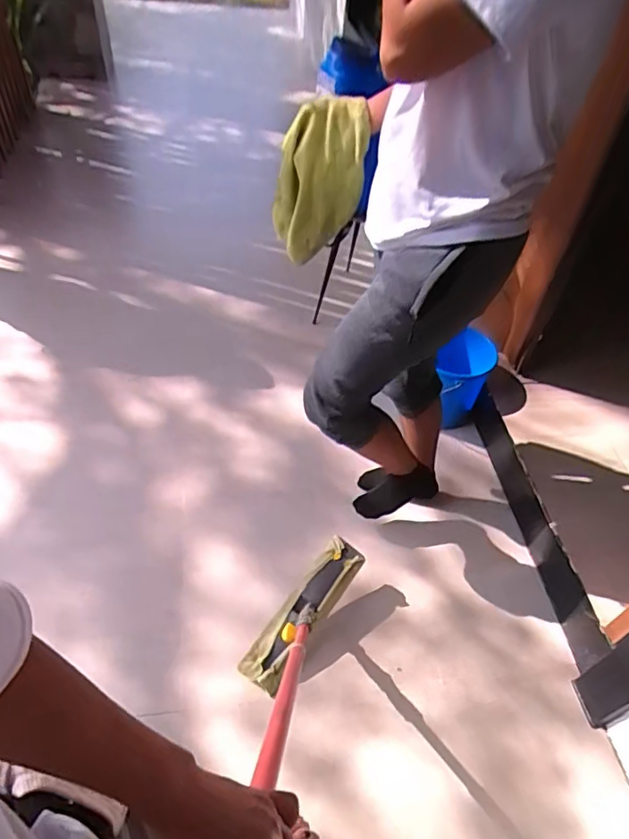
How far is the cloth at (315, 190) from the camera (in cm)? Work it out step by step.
Opposite edges: (329, 94), (302, 265)
Real size ≈ 35.7 cm
Size in pixels = √((329 − 302)² + (265 − 94)²) = 173 px
Focal length ≈ 540 px
Distance = focal length × real size ÷ size in pixels = 540 × 35.7 ÷ 173 = 111.4 cm
